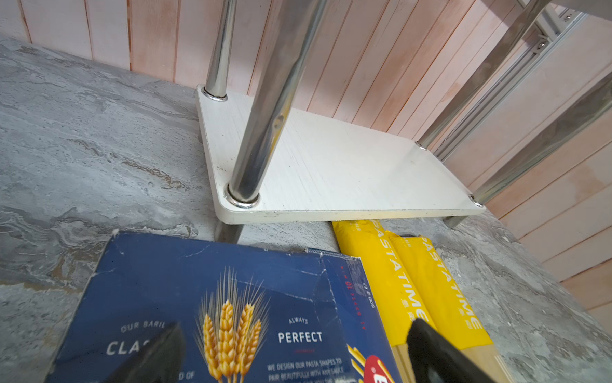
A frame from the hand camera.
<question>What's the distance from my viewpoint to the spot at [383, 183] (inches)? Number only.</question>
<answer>12.1</answer>
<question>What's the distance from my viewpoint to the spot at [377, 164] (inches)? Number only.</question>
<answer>13.4</answer>
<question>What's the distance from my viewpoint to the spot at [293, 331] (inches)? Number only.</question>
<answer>5.0</answer>
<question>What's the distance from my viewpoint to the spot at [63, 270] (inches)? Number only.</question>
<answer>6.1</answer>
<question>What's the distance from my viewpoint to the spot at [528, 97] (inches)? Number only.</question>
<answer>25.0</answer>
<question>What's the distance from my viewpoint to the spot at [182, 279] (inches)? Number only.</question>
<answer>4.8</answer>
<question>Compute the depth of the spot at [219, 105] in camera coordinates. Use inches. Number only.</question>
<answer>10.3</answer>
